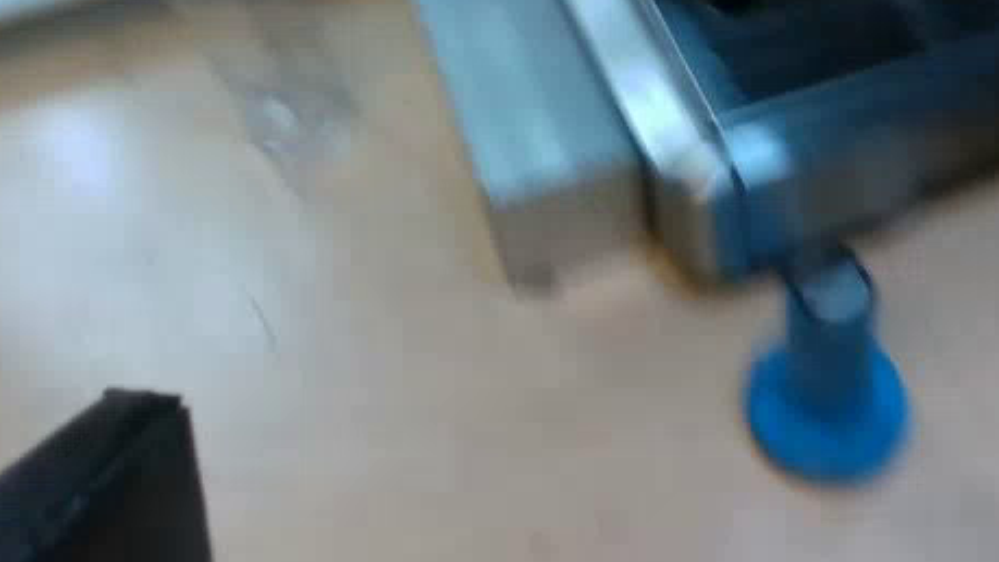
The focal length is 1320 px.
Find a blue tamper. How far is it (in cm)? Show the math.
Position in the image: (825, 395)
Edge pixels: (745, 393), (881, 352)
Size in the image = √((881 − 745)² + (393 − 352)²) = 142 px
True size ≈ 4.6 cm
Distance = focal length × true size ÷ size in the image = 1320 × 4.6 ÷ 142 = 42.8 cm
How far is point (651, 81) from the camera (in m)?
0.443
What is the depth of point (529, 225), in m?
0.438
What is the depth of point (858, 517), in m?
0.399
